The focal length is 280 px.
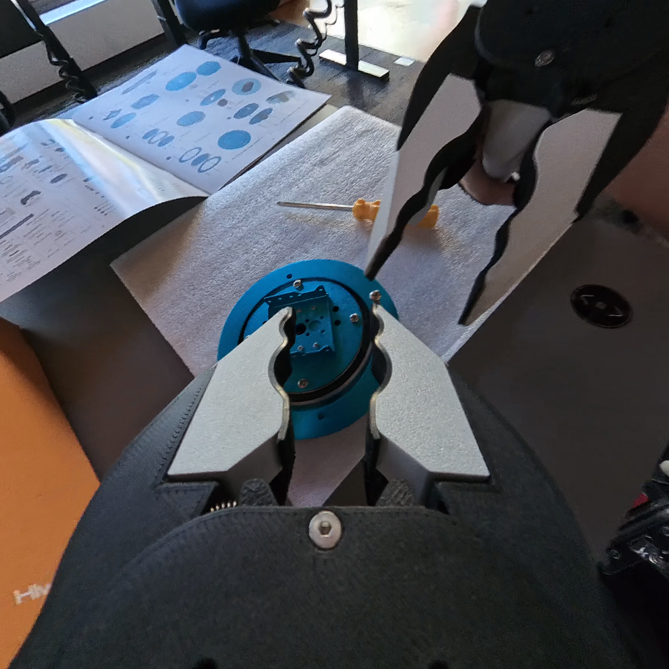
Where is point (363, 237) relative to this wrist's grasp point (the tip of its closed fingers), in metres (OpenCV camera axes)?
(0.025, -0.068, 0.085)

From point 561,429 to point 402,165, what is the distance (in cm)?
17.0

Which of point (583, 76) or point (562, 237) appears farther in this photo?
point (562, 237)

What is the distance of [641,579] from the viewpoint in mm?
207

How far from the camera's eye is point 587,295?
19.4cm

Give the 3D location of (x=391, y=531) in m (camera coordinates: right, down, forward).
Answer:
(0.010, 0.035, 0.050)

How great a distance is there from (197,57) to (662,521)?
0.745 meters

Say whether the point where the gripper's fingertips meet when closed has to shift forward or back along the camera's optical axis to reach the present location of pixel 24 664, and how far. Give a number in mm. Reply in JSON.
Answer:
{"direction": "back", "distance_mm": 113}

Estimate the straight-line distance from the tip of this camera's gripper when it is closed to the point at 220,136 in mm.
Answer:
317

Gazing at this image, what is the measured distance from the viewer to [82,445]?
187 millimetres

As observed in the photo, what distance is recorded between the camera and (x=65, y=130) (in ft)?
1.113

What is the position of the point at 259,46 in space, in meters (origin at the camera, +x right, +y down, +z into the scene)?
(-0.557, -2.125, 2.074)

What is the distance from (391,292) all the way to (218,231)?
0.561ft

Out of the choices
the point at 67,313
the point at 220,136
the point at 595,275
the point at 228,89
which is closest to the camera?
the point at 595,275

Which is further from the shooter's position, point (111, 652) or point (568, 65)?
point (568, 65)

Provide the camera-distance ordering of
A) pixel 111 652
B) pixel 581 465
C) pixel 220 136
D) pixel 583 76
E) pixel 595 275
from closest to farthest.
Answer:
pixel 111 652, pixel 583 76, pixel 581 465, pixel 595 275, pixel 220 136

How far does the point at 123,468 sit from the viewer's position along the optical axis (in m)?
0.064

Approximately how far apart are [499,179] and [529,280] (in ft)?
0.249

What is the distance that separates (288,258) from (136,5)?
339.6 centimetres

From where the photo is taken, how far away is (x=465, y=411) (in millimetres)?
77

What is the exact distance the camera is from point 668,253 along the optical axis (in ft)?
0.660

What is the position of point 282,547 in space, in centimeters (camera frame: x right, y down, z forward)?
(-0.9, 3.6, 4.8)

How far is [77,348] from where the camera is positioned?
0.222 metres

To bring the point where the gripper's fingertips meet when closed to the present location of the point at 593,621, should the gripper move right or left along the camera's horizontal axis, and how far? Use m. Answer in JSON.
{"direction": "right", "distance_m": 0.040}

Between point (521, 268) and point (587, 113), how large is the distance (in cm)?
6.6

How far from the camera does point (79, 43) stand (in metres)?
2.045

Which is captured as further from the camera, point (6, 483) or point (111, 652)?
point (6, 483)
